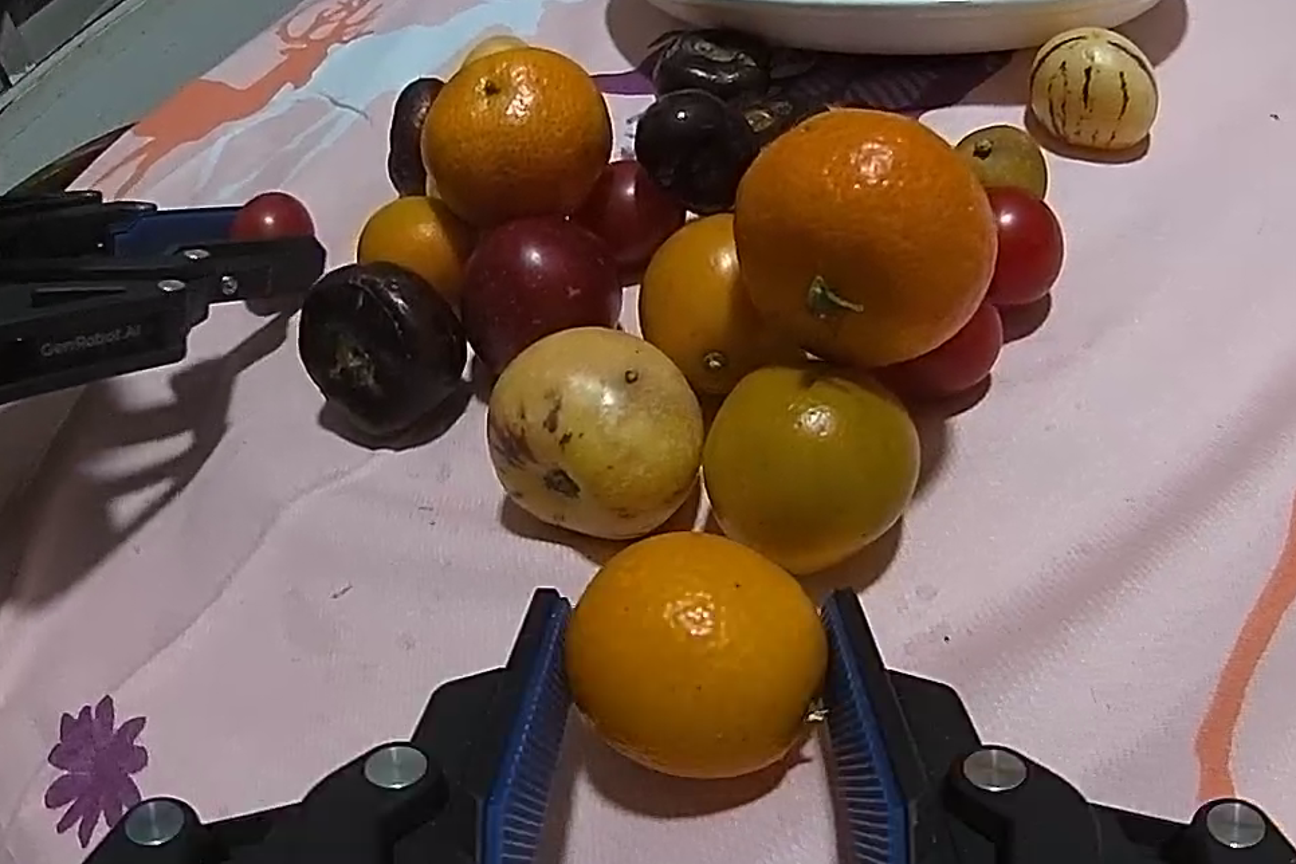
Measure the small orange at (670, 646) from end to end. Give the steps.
Physical size ≈ 3.6 cm
Opposite edges: (573, 610), (818, 702)
Size in the image = sqrt((818 - 573)^2 + (702 - 610)^2) = 262 px
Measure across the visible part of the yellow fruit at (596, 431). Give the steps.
Physical size ≈ 3.9 cm
Opposite edges: (596, 328), (596, 538)
Size in the image = 538 - 328 = 210 px
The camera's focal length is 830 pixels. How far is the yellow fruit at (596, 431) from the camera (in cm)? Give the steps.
Depth = focal length * physical size / size in the image = 830 * 3.9 / 210 = 15.4 cm
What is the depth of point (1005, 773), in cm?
7.4
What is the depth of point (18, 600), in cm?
16.7
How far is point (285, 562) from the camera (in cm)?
16.9
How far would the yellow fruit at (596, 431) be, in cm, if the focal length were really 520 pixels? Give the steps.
Depth = focal length * physical size / size in the image = 520 * 3.9 / 210 = 9.7 cm
